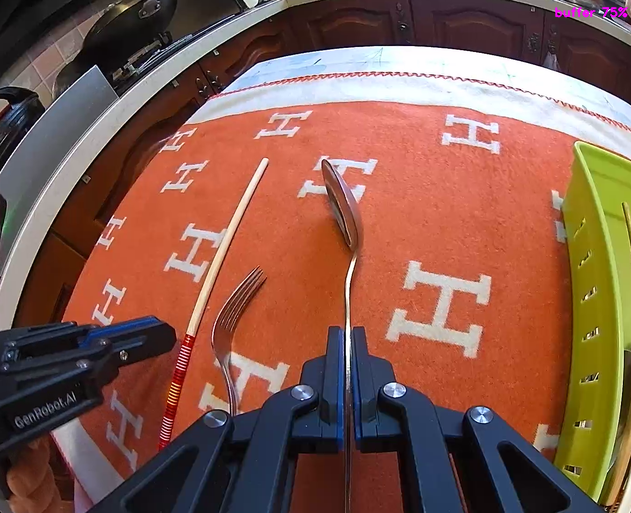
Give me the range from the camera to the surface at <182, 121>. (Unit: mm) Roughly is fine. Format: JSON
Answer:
{"answer_mm": 458}
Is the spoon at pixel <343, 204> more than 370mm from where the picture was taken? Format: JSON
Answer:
{"answer": false}
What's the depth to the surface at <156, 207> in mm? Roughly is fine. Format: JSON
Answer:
{"answer_mm": 255}
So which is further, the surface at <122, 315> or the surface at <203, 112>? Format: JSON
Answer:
{"answer": "surface at <203, 112>"}
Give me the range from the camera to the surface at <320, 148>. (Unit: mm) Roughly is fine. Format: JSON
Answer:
{"answer_mm": 216}
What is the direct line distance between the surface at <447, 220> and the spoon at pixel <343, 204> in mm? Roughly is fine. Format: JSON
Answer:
{"answer_mm": 62}
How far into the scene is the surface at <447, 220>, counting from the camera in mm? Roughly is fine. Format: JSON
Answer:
{"answer_mm": 150}
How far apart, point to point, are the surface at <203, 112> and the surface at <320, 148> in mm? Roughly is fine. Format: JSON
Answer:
{"answer_mm": 256}
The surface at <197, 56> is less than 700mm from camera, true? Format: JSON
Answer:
{"answer": true}
